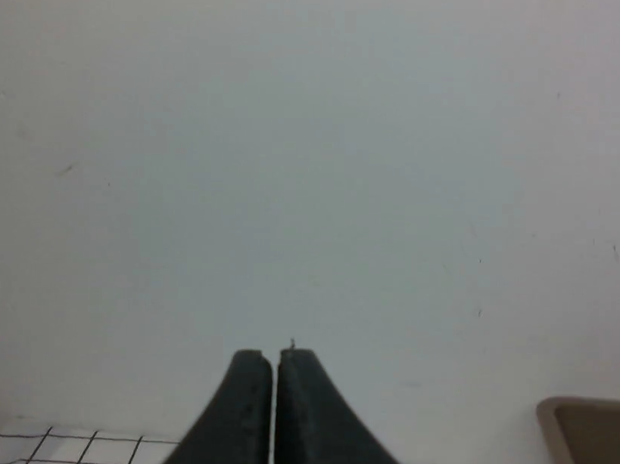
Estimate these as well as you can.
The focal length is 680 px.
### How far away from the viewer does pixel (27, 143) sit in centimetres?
53.6

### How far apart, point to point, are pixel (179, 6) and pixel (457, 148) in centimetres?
23.1

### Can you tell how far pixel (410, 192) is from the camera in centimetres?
53.5

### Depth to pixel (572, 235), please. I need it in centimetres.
54.1

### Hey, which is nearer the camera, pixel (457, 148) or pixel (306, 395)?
pixel (306, 395)

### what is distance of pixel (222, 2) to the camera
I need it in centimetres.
49.3

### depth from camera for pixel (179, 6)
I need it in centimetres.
49.5

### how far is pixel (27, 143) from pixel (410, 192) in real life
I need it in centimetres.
30.6

